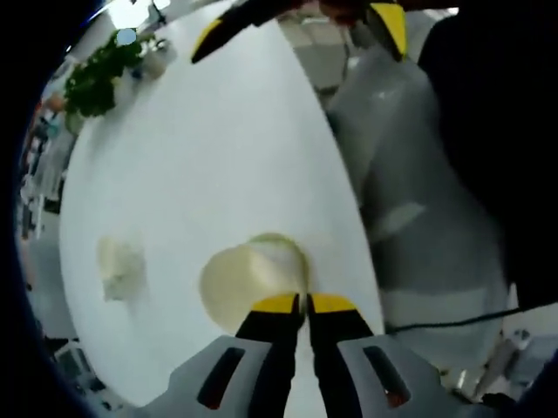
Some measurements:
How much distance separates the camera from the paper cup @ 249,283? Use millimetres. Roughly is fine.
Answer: About 98 millimetres
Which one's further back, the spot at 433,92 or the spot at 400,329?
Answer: The spot at 400,329
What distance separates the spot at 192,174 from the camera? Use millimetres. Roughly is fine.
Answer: About 269 millimetres
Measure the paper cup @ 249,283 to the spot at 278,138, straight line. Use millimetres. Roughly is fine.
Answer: About 239 millimetres
